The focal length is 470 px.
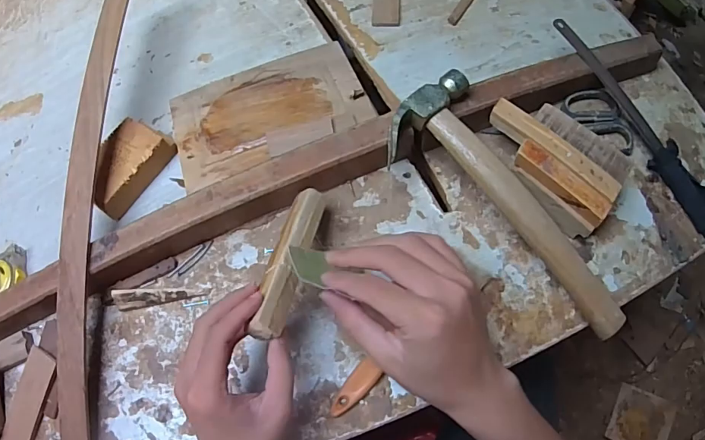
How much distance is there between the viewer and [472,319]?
0.993ft

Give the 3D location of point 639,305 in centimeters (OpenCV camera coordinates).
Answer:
(91.1, 23.1, 124.8)

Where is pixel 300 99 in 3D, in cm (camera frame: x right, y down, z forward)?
(-5.6, -13.8, 52.0)

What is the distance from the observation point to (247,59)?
584 mm

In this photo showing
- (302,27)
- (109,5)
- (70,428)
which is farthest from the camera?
(302,27)

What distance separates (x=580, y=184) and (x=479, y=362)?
223mm

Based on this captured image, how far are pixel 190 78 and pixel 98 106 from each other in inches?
5.77

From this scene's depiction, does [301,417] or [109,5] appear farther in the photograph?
[109,5]

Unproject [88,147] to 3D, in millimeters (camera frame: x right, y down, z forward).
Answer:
(-285, -88, 450)

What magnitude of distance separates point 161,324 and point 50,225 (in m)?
0.22

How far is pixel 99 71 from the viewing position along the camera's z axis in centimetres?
47.8

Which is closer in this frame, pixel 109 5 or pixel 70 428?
pixel 70 428

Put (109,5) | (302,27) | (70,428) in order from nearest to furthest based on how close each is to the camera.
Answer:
(70,428) < (109,5) < (302,27)

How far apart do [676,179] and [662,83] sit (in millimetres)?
182

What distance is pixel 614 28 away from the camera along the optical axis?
0.60 m

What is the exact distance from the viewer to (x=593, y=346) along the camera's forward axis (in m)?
1.21

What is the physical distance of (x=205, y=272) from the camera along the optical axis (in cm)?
46.3

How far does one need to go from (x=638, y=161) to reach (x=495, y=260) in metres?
0.25

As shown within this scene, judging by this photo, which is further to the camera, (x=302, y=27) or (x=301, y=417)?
(x=302, y=27)

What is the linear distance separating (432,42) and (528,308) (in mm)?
360

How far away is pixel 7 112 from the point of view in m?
0.60

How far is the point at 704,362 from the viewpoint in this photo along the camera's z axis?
3.844 feet

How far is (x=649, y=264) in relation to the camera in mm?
446
